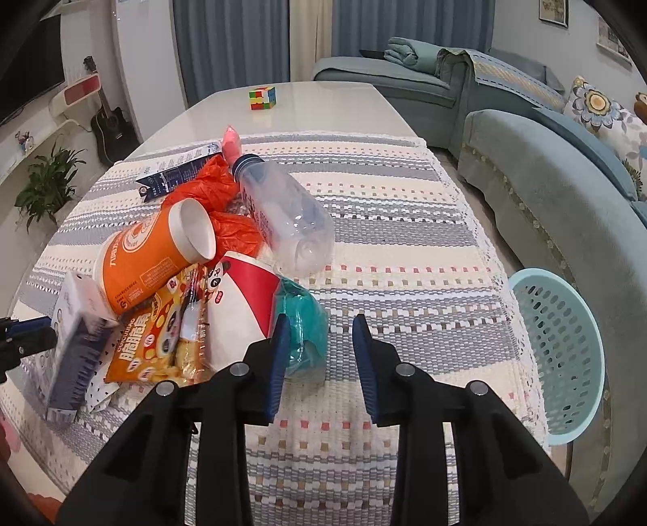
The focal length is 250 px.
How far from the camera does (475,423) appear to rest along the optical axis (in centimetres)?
5.0

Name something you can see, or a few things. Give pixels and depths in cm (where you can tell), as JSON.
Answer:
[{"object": "teal wrapper", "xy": [303, 320], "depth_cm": 13.2}, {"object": "striped cloth", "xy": [404, 251], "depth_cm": 22.3}, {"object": "clear plastic bottle", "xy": [287, 219]}, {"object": "orange snack bag", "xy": [157, 340], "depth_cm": 13.0}, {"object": "orange paper cup", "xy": [149, 259], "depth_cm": 14.8}, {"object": "light blue perforated basket", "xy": [562, 352]}]

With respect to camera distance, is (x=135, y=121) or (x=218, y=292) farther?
(x=135, y=121)

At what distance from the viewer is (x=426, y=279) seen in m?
0.202

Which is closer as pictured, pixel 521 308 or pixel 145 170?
pixel 145 170

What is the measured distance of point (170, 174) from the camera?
27.5cm

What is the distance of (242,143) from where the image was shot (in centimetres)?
40.0

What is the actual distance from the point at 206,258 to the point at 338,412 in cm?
13.7

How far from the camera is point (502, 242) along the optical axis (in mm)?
771

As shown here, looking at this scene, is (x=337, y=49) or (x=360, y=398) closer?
(x=360, y=398)

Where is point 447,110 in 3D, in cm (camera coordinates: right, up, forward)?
(63.5, 77.8, 98.3)

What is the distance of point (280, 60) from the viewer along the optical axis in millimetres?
1557

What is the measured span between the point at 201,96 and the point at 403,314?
2.467 meters

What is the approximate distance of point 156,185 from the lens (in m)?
0.276

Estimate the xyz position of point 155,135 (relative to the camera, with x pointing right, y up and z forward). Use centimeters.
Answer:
(-47.8, 36.3, 52.4)

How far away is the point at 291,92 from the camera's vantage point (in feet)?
2.310

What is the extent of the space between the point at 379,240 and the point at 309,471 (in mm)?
201

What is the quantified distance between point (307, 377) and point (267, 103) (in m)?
0.649
